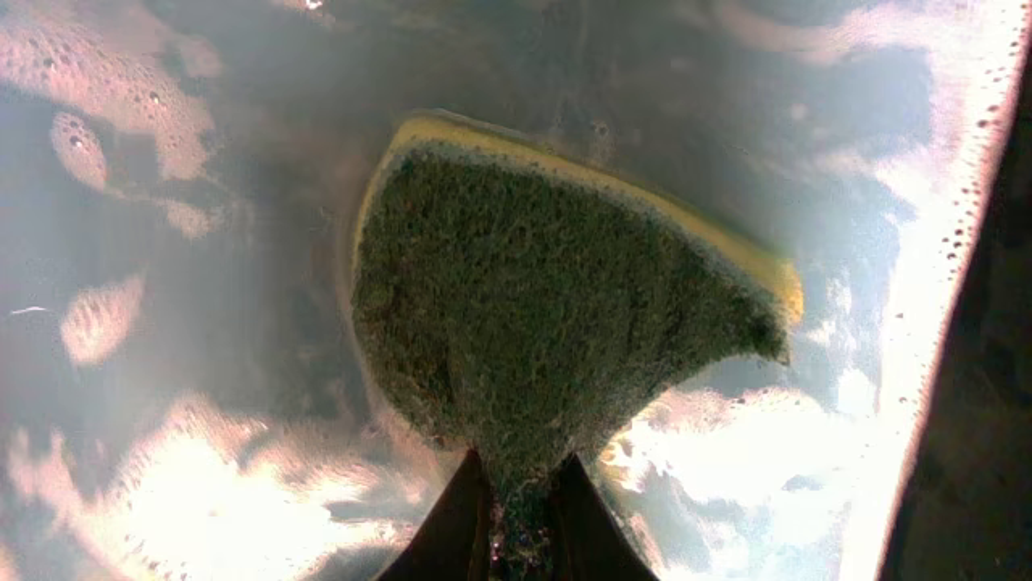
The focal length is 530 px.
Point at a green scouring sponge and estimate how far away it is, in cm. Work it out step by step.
Location: (553, 291)
Edge pixels: (399, 410), (651, 193)
Apparent span = √((651 - 399)² + (410 - 193)²) = 333 px
Actual span ≈ 5.5 cm
Distance = focal length · actual span / apparent span = 530 · 5.5 / 333 = 8.8 cm
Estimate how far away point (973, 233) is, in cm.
9.1
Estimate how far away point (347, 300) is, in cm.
8.6
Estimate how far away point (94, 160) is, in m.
0.080
